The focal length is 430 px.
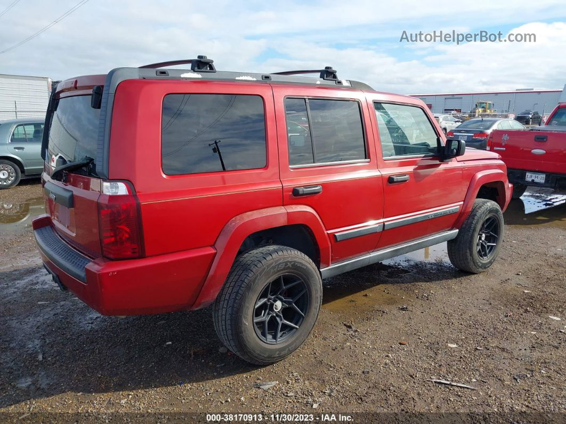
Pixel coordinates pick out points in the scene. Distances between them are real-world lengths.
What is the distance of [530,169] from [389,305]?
501 centimetres

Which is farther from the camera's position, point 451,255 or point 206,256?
point 451,255

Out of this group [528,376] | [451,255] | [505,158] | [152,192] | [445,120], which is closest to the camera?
[152,192]

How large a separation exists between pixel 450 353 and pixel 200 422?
1.88 m

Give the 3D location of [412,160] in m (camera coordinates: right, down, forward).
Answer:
(1.19, -0.47, 3.95)

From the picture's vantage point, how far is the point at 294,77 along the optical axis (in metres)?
3.33

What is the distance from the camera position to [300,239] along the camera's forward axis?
3.39 meters

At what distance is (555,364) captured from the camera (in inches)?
122

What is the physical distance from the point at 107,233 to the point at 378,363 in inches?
80.7

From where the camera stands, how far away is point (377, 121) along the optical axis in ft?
12.2

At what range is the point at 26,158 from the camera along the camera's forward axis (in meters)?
9.78

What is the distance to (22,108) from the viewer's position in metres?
24.1

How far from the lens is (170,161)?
8.45ft

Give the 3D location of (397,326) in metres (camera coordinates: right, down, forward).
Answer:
(0.98, 0.97, 3.66)

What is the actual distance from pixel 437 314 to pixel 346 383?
4.65 ft

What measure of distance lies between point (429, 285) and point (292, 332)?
2.04 metres

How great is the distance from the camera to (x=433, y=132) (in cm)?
429

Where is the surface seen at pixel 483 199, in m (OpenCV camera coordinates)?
(2.21, -0.14, 4.76)

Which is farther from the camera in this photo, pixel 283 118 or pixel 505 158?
pixel 505 158

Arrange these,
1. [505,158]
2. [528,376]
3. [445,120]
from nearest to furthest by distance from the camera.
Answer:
[528,376] < [505,158] < [445,120]

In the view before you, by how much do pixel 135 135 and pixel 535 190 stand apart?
34.5 ft

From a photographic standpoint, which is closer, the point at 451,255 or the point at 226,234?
the point at 226,234

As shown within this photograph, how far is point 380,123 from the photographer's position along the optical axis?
377 cm
